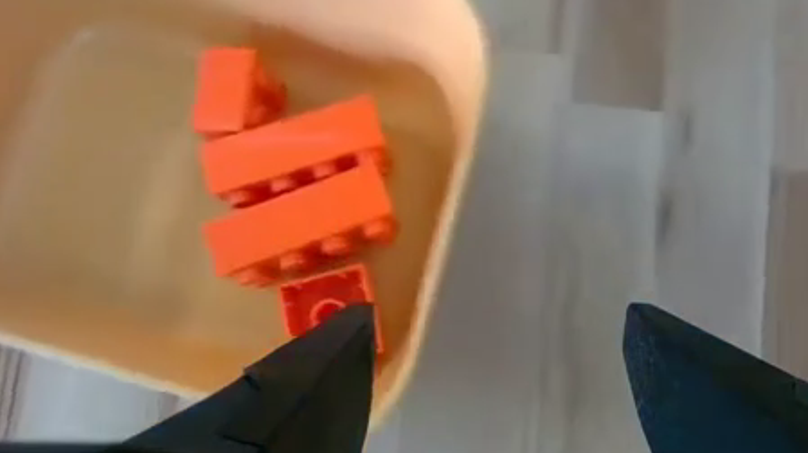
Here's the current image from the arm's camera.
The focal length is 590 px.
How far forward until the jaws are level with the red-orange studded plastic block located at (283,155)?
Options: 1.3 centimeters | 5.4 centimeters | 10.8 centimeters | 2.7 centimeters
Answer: 10.8 centimeters
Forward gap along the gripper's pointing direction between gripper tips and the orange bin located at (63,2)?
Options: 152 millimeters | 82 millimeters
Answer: 152 millimeters
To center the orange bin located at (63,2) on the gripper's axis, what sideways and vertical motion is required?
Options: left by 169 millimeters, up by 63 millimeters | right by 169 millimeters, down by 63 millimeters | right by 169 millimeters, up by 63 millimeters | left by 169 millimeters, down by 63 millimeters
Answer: left by 169 millimeters, up by 63 millimeters
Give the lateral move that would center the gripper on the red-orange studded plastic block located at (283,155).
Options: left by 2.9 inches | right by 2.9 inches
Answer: left by 2.9 inches
